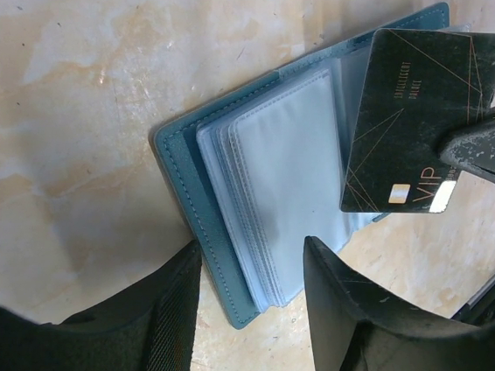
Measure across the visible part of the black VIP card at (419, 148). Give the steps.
Actual span ≈ 8.3 cm
Opposite edges: (407, 212), (443, 32)
Span in the image = √((443 − 407)² + (212 − 32)²) = 184 px
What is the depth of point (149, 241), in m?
0.14
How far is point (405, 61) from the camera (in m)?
0.15
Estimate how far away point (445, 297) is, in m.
0.35
